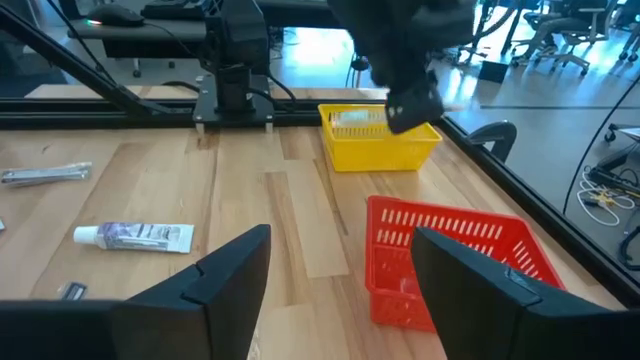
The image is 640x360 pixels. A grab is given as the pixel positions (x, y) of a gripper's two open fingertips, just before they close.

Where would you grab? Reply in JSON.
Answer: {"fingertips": [[113, 265], [148, 218]]}

